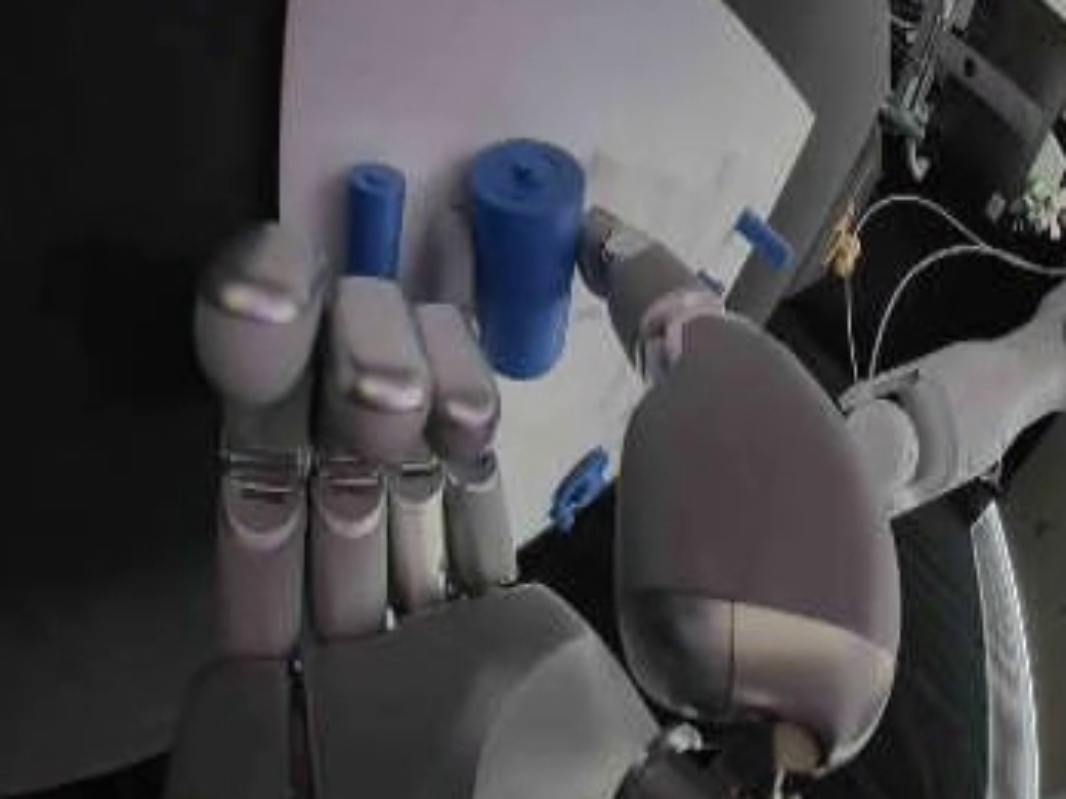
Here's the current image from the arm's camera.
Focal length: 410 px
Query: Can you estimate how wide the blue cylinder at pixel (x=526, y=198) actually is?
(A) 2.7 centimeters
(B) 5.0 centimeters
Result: (A) 2.7 centimeters
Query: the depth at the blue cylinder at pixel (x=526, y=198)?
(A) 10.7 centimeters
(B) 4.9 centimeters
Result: (A) 10.7 centimeters
